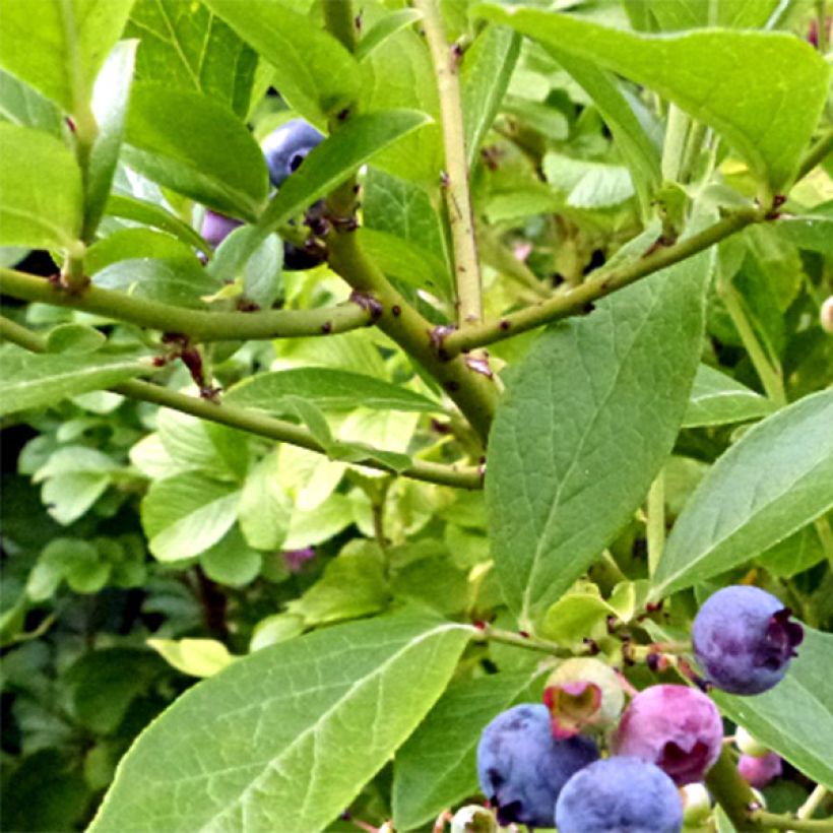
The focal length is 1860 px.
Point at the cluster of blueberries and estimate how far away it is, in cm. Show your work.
Pixel: (279, 170)
Opposite edges: (214, 247), (301, 119)
Span in the image = sqrt((301 - 214)^2 + (247 - 119)^2) = 155 px
True span: about 2.1 cm
Depth = focal length * true span / span in the image = 1860 * 2.1 / 155 = 25.2 cm
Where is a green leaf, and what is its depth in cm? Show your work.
Pixel: (589, 430)
Opposite edges: (504, 594), (702, 253)
Span in the image = sqrt((702 - 504)^2 + (594 - 253)^2) = 394 px
True span: about 5.4 cm
Depth = focal length * true span / span in the image = 1860 * 5.4 / 394 = 25.5 cm
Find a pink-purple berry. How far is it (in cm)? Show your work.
Pixel: (671, 731)
Opposite edges: (623, 714), (720, 748)
Span in the image = sqrt((720 - 623)^2 + (748 - 714)^2) = 103 px
True span: about 1.3 cm
Depth = focal length * true span / span in the image = 1860 * 1.3 / 103 = 23.5 cm
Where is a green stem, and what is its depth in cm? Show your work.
Pixel: (598, 284)
Opposite edges: (446, 355), (766, 211)
Span in the image = sqrt((766 - 446)^2 + (355 - 211)^2) = 351 px
True span: about 4.5 cm
Depth = focal length * true span / span in the image = 1860 * 4.5 / 351 = 23.8 cm
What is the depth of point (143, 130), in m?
0.221
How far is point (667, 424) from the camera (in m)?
0.248
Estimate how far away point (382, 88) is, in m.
0.254
